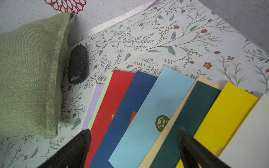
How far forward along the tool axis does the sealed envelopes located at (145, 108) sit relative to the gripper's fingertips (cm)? 10.2 centimetres
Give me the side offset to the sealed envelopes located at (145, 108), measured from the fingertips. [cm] right 2.6 centimetres
